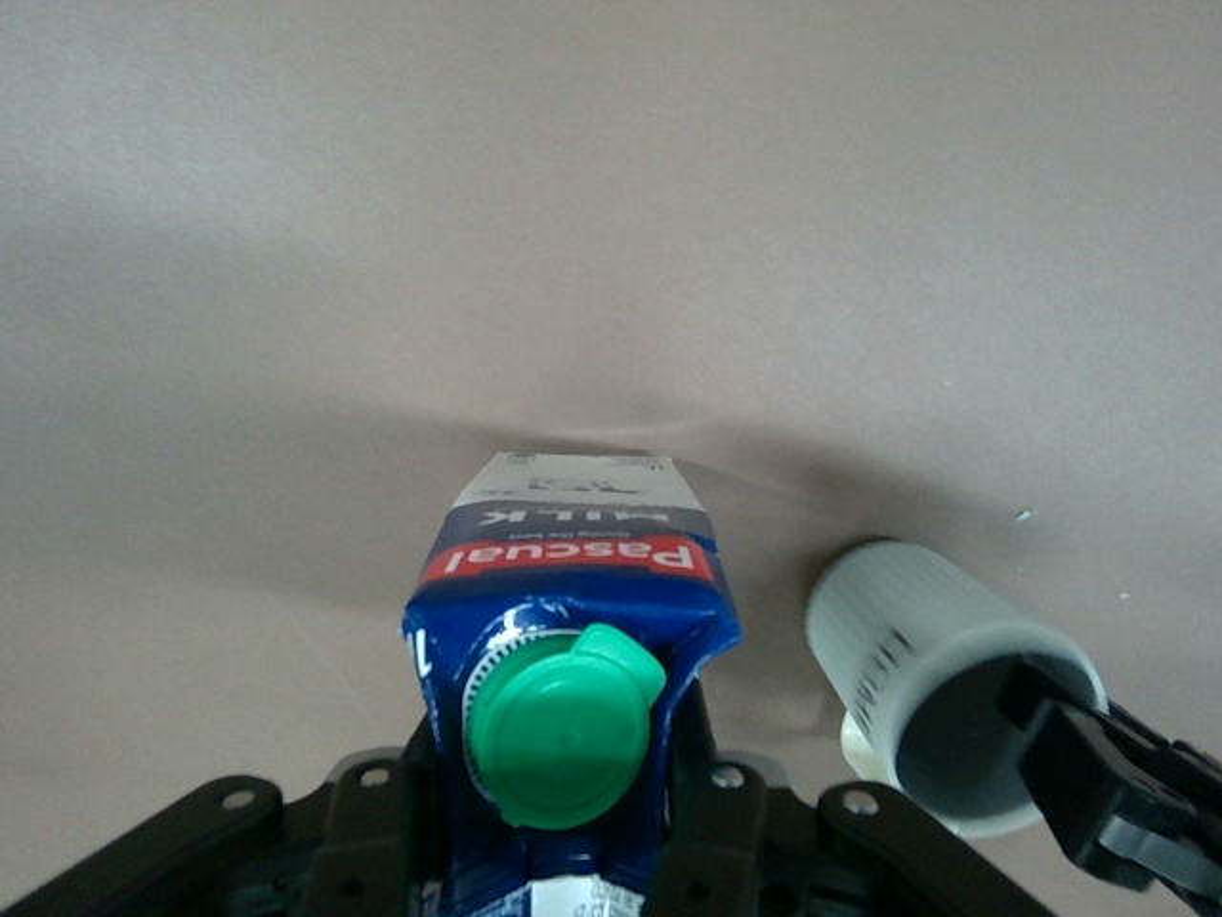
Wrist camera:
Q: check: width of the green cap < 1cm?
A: No.
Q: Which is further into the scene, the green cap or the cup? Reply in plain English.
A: The cup sits farther back.
